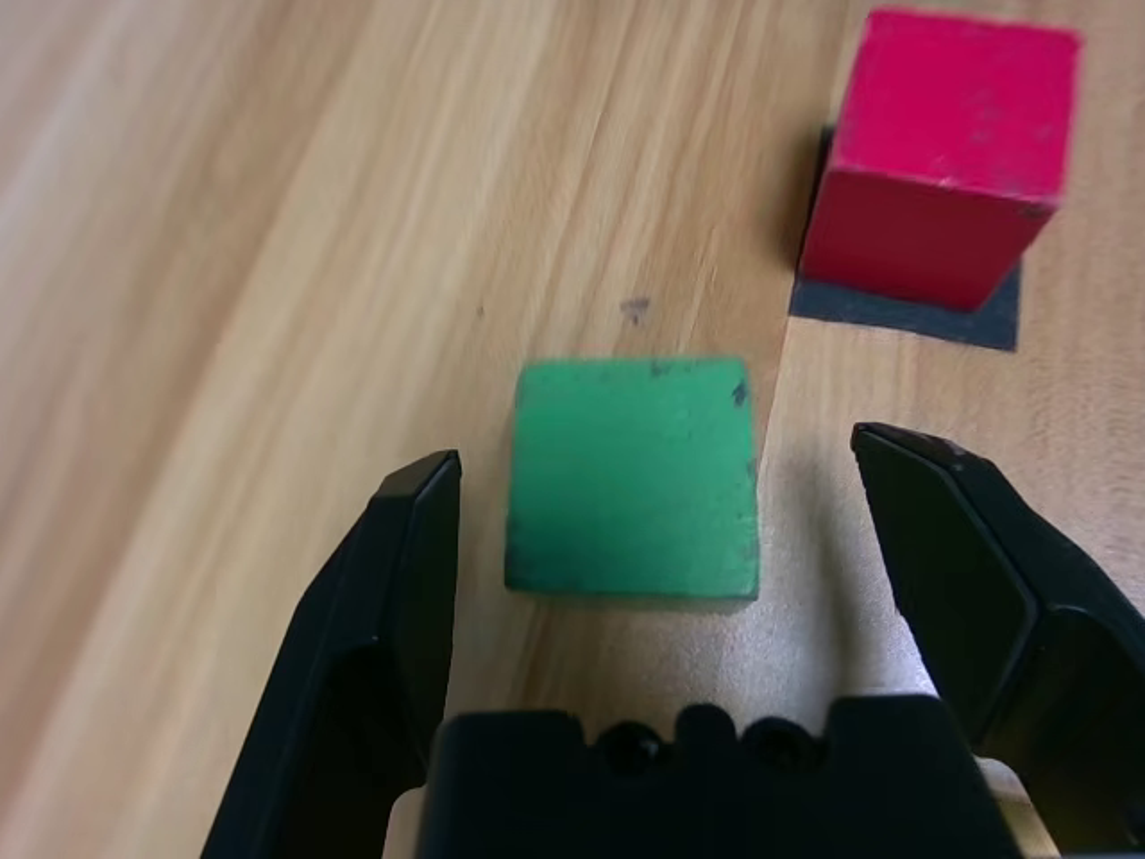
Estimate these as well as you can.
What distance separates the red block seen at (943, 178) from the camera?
It's roughly 13.3 cm from the lens.
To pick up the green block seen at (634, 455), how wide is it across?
Around 4.0 cm, I'd say.
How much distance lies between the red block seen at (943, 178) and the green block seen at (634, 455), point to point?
Close to 8.1 cm.
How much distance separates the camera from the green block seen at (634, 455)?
I'd estimate 11.9 cm.
